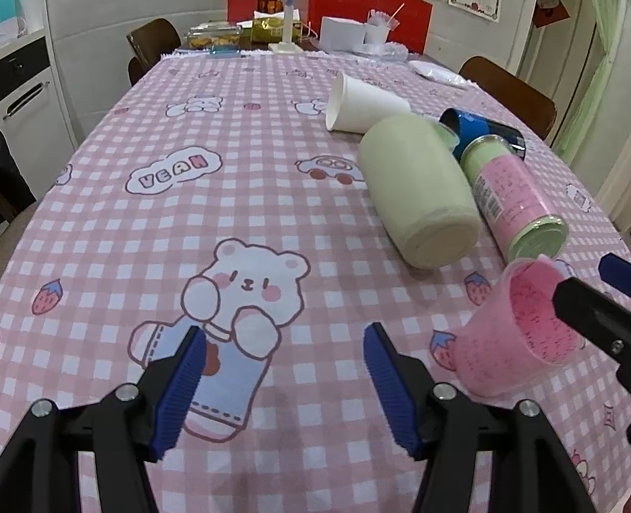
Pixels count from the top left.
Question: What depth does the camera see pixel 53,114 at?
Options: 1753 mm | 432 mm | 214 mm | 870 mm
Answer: 870 mm

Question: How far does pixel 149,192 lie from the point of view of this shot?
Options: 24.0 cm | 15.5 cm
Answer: 24.0 cm

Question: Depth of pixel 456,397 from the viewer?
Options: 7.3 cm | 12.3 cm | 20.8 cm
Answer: 7.3 cm

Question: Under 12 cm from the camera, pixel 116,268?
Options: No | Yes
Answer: No

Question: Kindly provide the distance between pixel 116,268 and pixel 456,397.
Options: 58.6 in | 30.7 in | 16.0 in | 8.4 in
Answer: 8.4 in

